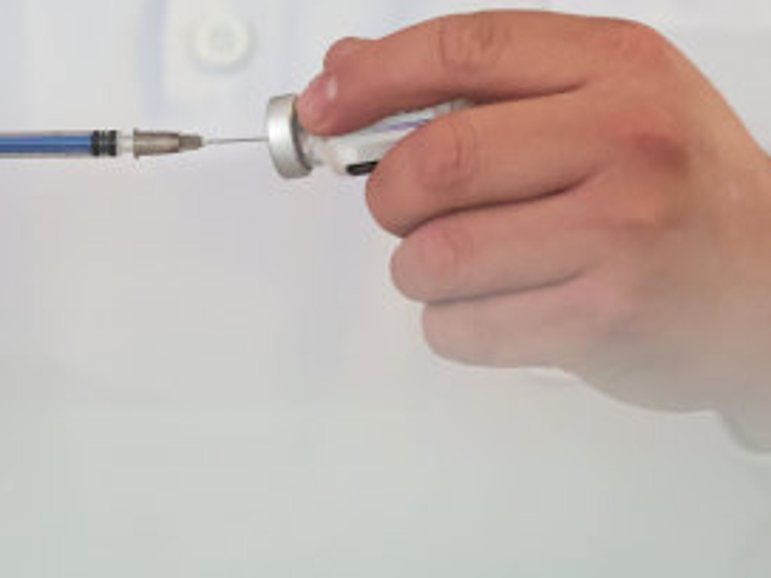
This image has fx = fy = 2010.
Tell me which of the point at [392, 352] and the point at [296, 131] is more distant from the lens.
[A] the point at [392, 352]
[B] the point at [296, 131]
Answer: [A]
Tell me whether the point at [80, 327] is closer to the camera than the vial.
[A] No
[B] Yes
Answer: [A]
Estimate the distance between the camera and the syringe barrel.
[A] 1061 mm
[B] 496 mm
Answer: [B]
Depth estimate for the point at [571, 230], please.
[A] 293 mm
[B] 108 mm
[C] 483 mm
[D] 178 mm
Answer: [C]
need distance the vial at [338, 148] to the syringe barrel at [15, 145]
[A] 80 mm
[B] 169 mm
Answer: [A]
